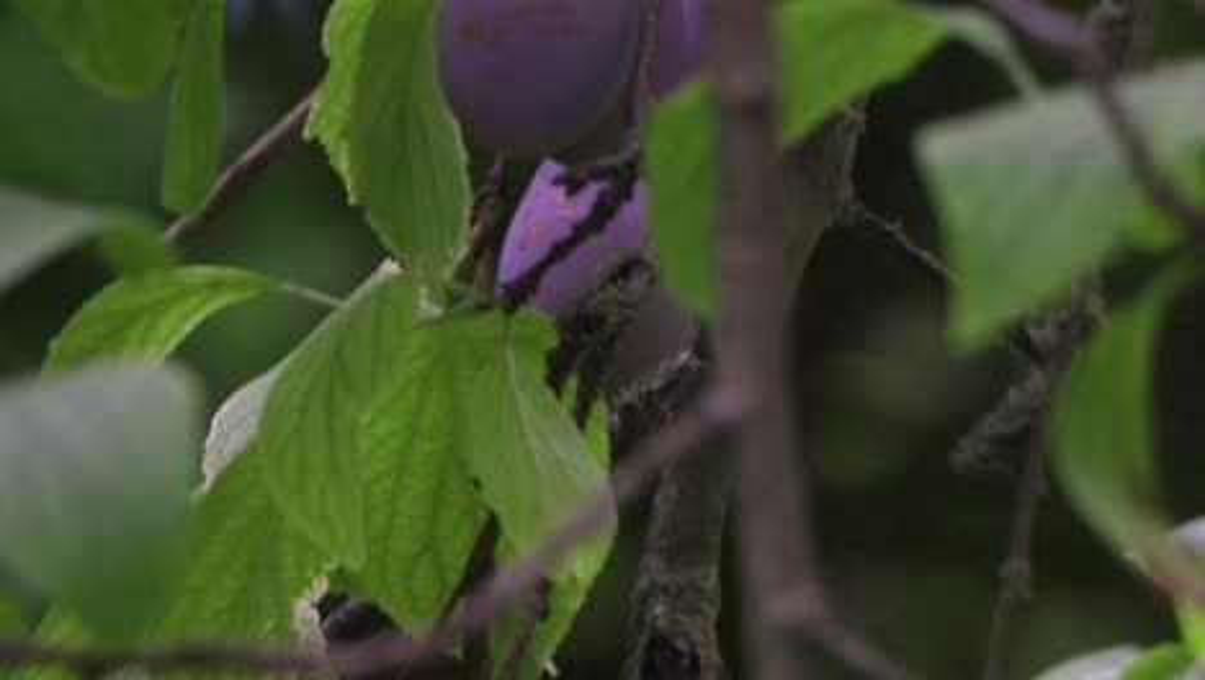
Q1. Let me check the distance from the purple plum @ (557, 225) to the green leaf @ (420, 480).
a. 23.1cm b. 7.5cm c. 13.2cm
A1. b

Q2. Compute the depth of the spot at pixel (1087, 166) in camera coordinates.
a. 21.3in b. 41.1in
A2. a

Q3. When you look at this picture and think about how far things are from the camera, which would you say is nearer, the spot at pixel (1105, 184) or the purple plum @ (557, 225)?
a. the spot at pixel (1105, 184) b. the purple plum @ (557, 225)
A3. a

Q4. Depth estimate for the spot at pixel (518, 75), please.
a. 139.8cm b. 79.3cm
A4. b

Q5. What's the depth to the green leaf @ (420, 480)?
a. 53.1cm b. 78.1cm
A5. b

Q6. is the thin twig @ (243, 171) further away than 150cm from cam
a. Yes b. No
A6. b

